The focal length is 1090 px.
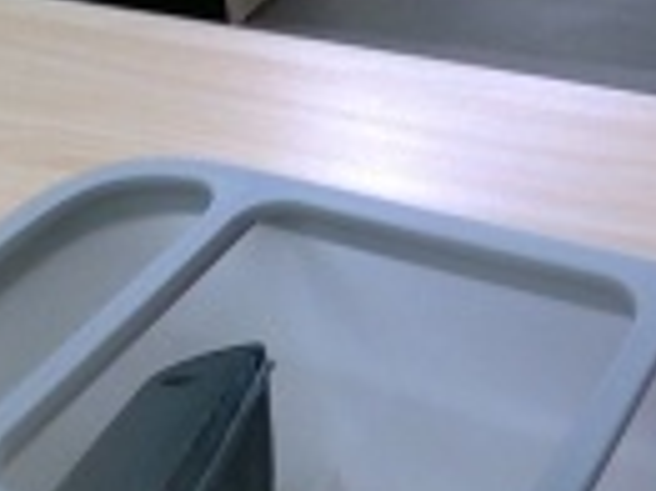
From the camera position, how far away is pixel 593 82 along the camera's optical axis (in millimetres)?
1697

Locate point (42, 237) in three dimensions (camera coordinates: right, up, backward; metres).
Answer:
(-0.049, 0.001, -0.201)

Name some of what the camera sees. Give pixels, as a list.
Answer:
- grey organiser (172, 248)

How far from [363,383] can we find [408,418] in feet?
0.037

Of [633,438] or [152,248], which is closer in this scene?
[633,438]

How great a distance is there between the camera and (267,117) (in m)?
0.444

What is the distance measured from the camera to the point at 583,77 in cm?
171.0

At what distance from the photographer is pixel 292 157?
0.419m

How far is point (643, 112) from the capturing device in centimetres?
40.5

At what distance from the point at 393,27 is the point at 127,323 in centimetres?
183.1

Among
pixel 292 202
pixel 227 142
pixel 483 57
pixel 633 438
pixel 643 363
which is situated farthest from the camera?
pixel 483 57

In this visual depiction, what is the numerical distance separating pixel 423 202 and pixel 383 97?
7.6 centimetres

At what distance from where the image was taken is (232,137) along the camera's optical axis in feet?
1.434

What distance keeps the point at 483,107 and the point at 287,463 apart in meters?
0.220

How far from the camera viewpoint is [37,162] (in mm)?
448

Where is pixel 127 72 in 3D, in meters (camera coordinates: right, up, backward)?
(-0.084, 0.073, -0.495)

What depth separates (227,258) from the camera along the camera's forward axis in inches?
7.50

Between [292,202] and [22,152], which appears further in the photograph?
[22,152]
